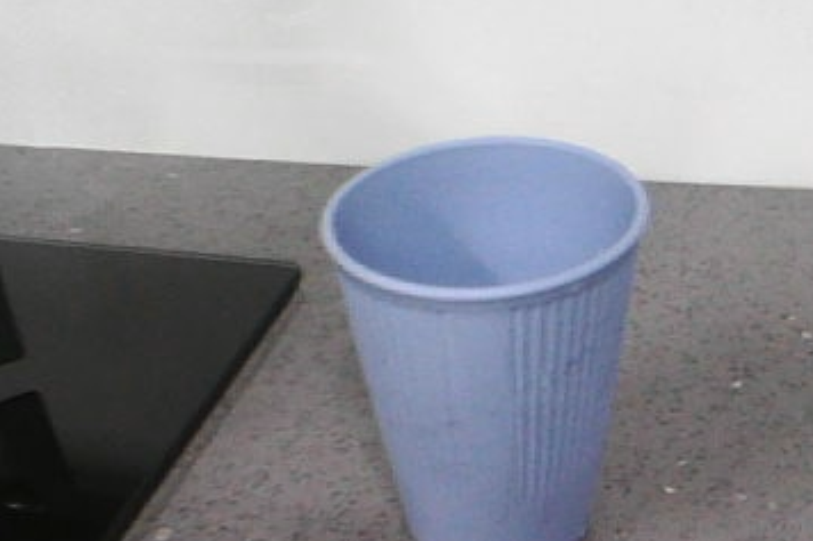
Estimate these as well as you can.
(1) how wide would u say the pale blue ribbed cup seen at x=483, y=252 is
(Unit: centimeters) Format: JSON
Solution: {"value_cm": 6.7}
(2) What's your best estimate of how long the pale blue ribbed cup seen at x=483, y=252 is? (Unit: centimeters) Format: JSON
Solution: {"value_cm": 11.9}
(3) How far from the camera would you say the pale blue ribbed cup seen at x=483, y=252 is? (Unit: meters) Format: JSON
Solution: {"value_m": 0.325}
